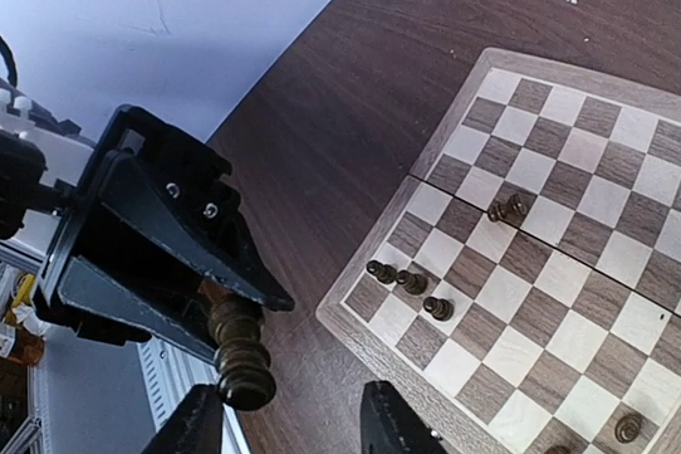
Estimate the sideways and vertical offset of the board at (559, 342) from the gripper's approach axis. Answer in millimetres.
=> right 165, down 90
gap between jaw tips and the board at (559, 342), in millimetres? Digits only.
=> 208
